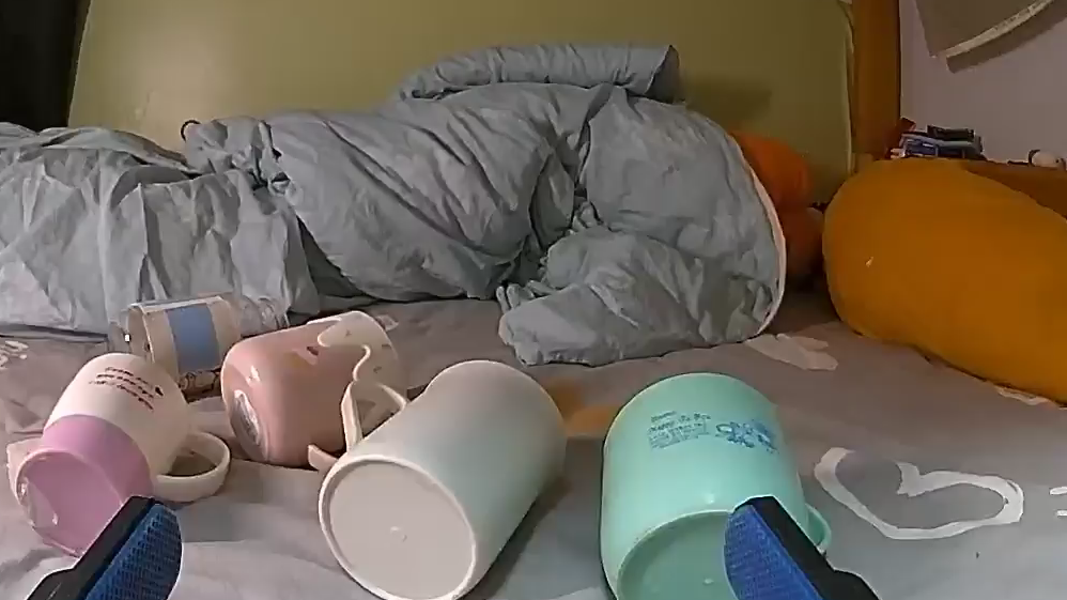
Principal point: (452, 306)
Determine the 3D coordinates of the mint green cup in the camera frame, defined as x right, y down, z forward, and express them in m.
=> [0.091, 0.051, 0.232]
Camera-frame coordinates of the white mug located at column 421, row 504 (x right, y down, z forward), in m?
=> [-0.012, 0.074, 0.242]
